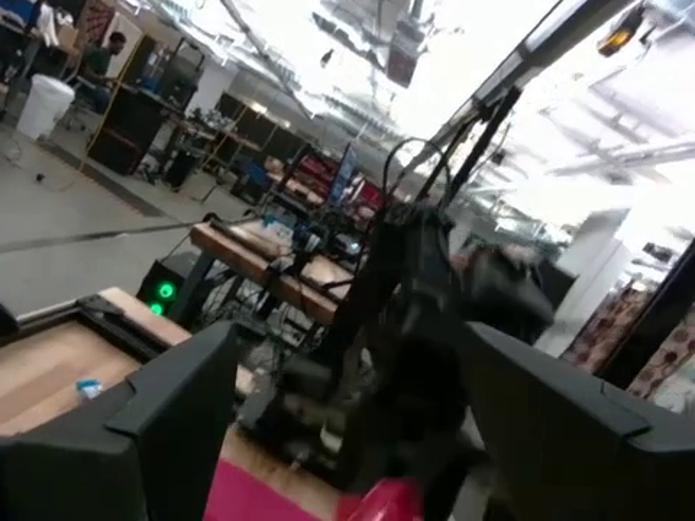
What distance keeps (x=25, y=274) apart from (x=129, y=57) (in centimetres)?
344.3

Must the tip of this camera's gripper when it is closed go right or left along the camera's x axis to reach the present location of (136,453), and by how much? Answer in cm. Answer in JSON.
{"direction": "left", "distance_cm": 2.7}

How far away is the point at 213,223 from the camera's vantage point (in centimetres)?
193.0

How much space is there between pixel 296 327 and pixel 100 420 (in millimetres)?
3026

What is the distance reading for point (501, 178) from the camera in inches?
197.51

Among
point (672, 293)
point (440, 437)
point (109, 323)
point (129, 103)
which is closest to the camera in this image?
point (440, 437)

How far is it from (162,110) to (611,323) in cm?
480.4

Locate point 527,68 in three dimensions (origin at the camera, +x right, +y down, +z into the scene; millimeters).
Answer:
(959, -1027, 2586)

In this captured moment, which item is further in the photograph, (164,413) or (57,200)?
(57,200)

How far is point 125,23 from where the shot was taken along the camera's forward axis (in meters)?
4.825

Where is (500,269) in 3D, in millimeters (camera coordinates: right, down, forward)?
(111, 7, 352)

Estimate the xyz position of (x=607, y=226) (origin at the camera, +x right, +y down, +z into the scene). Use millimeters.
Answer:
(2444, -320, 4611)

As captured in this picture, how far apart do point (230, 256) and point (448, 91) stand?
13.118 feet

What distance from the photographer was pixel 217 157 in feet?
17.481

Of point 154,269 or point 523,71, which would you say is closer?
point 154,269

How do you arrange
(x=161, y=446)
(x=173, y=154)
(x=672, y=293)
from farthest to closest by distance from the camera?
(x=173, y=154) > (x=672, y=293) > (x=161, y=446)

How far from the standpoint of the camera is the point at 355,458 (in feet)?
0.930

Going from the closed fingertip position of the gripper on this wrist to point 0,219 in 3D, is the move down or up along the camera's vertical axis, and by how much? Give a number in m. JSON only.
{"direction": "up", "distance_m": 0.279}

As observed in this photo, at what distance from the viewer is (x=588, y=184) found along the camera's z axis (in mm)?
4799

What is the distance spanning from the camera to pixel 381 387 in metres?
0.301

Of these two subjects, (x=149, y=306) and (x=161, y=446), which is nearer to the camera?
(x=161, y=446)

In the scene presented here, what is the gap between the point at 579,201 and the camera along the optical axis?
15.873 feet

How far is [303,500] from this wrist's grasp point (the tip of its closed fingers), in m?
0.629

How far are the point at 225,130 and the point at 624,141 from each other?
397.7 centimetres

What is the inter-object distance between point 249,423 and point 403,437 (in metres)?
0.484

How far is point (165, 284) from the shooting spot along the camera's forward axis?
7.103 ft

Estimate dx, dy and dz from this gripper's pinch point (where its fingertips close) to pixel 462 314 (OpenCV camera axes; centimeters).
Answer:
(8.1, 2.0, 23.8)
